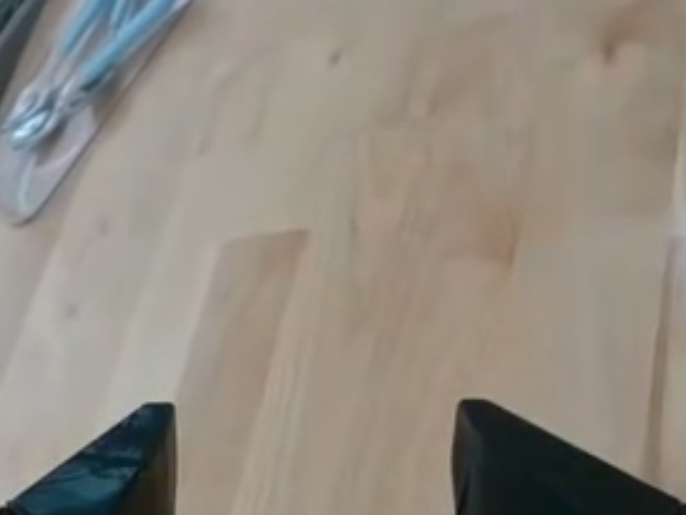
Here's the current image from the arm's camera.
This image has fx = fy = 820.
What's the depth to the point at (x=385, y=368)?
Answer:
Approximately 28.4cm.
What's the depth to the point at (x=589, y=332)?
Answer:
Approximately 25.1cm.
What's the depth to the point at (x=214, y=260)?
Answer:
Approximately 36.8cm.
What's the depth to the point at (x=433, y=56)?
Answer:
Approximately 35.1cm.
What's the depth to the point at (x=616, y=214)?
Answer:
Approximately 26.6cm.
